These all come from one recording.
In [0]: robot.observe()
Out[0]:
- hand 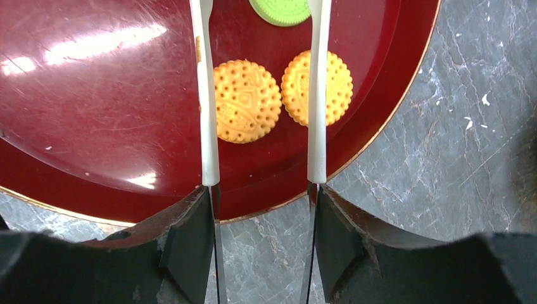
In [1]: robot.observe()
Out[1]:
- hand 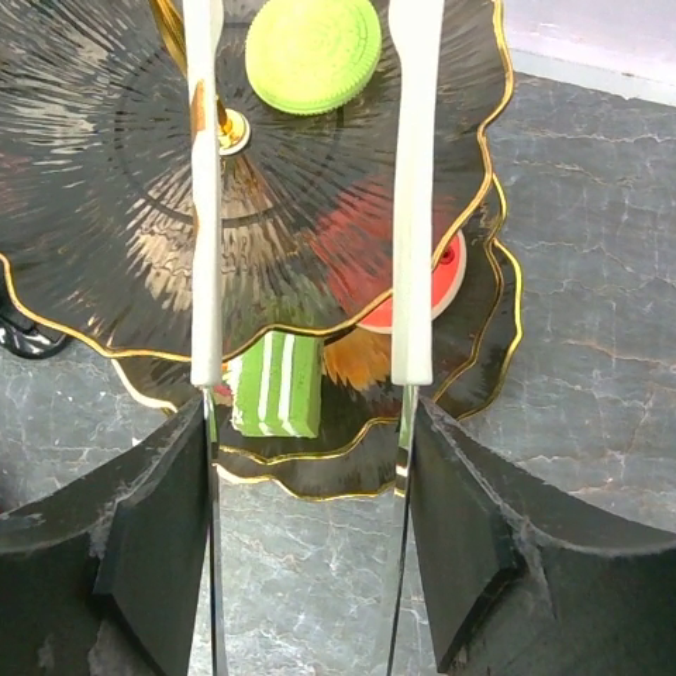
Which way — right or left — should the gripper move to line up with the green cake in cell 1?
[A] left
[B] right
A
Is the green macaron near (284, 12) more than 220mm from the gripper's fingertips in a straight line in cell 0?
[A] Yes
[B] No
B
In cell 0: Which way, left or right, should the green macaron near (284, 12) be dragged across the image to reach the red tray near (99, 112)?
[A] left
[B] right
A
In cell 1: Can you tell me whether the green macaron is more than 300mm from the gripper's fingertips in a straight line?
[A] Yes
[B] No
B
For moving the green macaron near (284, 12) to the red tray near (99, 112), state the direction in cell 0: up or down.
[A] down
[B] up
A
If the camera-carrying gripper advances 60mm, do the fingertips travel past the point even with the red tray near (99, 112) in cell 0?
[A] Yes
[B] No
A
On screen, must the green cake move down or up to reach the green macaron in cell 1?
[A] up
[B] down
A
